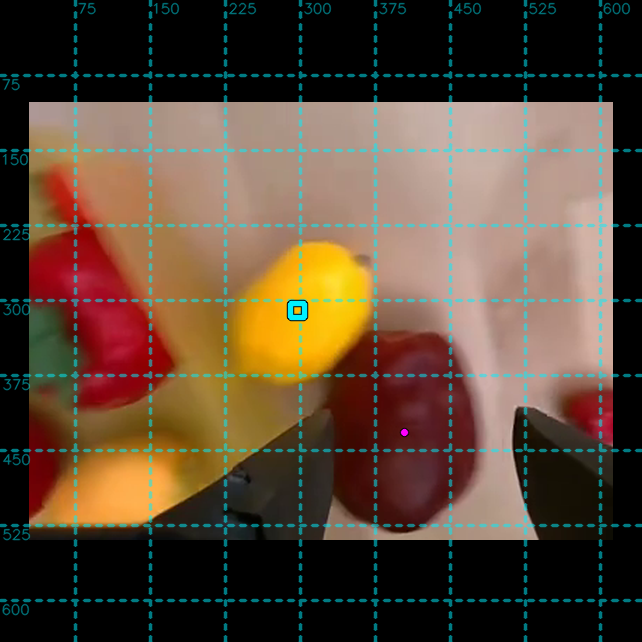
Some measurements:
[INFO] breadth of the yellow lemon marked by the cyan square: 4.7 cm
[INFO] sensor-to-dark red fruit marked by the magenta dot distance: 18.5 cm
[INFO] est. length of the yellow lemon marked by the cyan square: 7.2 cm
